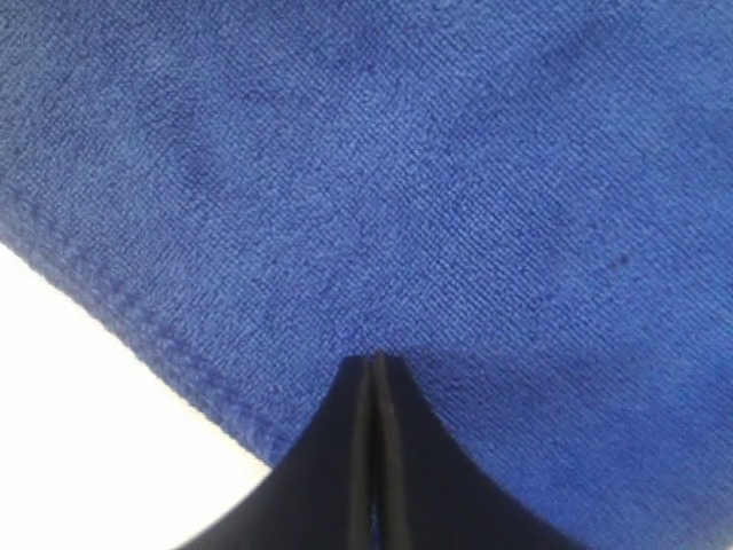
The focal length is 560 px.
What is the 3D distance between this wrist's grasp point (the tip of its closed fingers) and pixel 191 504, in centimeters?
4.6

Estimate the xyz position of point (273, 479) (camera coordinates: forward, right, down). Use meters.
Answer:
(0.074, -0.012, 0.030)

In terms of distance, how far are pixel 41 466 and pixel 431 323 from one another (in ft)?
0.30

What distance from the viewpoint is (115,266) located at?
11.6cm

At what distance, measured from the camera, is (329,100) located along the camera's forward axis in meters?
0.11

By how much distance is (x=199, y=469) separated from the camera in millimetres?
123

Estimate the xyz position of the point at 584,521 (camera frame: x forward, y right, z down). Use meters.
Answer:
(0.117, 0.045, 0.056)

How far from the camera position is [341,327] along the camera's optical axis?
11.6cm

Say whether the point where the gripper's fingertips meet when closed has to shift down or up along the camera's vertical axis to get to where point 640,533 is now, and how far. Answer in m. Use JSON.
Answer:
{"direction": "down", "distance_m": 0.026}

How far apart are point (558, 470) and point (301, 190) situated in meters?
0.08

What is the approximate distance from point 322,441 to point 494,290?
50mm

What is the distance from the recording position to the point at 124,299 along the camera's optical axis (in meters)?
0.12

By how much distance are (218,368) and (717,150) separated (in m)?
0.11

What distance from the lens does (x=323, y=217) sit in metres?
0.12

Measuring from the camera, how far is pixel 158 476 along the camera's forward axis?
0.12m

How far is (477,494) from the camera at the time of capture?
0.07 m

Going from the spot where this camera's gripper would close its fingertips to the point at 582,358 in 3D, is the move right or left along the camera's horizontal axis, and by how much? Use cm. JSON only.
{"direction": "right", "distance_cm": 4.3}

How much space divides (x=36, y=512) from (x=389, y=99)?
118 mm

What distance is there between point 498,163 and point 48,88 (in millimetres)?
91

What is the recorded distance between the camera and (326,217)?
115 millimetres

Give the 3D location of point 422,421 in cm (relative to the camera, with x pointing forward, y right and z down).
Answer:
(8.9, 0.9, 2.7)

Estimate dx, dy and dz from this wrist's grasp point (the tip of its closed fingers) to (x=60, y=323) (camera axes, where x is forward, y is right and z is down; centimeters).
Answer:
(0.3, -6.7, -1.6)
